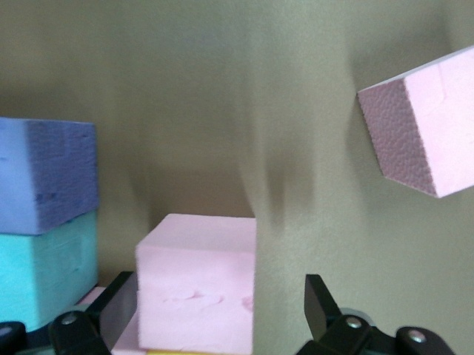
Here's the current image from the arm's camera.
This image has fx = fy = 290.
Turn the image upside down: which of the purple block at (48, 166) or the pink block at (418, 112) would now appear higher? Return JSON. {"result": "the purple block"}
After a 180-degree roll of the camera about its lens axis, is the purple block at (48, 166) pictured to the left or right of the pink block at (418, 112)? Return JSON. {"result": "right"}
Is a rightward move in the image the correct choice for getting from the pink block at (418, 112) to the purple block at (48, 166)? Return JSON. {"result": "no"}
